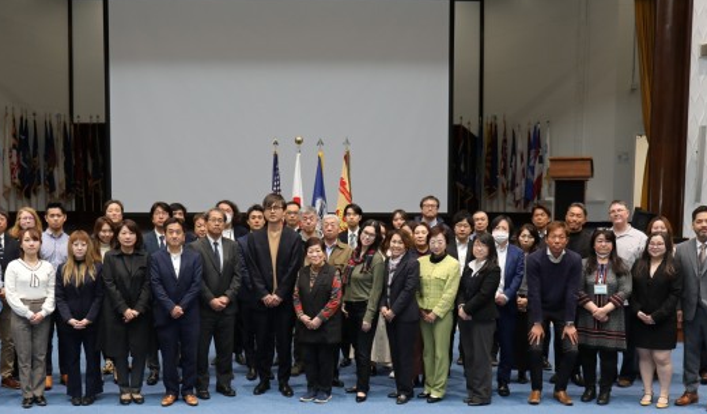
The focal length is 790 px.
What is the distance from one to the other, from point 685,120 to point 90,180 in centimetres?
949

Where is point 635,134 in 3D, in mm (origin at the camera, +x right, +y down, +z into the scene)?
(4788, -1234, 13582)

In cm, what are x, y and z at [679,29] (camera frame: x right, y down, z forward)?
(383, -209, 943)

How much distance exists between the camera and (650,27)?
9.88m

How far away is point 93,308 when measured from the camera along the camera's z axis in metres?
5.87

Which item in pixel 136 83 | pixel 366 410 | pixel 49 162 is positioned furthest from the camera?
pixel 49 162

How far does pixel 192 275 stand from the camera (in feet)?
19.5

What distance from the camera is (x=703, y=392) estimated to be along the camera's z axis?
6478 mm

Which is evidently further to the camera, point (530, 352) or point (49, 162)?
point (49, 162)

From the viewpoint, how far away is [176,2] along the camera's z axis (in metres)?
10.9

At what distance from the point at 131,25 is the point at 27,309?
602 centimetres

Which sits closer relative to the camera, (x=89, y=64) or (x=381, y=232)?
(x=381, y=232)

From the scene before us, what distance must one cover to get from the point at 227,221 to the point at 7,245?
186 cm

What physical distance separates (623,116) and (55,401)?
35.1ft

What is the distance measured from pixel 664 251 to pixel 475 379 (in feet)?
5.60

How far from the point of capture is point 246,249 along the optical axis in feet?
20.9

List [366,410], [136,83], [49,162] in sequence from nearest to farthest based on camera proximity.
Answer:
[366,410]
[136,83]
[49,162]

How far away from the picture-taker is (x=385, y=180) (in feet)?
36.6

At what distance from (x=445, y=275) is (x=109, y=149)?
631cm

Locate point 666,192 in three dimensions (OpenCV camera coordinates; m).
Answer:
(3.73, -0.17, 9.52)

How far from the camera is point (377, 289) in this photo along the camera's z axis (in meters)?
6.11

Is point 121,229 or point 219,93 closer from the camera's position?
point 121,229

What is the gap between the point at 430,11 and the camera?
11.2m
